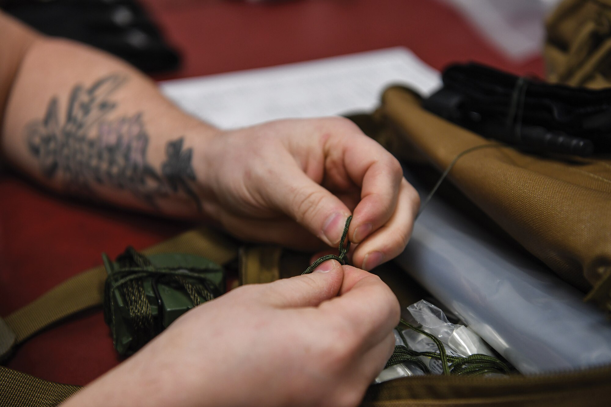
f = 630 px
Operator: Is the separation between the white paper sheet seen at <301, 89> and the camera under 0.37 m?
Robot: no
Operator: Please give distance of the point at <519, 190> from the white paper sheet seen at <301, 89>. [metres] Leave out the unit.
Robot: 0.320
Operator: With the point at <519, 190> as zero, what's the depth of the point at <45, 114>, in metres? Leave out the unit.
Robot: 0.123
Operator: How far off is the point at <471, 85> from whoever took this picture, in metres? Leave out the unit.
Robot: 0.358
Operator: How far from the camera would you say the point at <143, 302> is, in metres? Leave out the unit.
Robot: 0.284
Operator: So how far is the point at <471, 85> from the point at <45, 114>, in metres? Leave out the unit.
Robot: 0.262
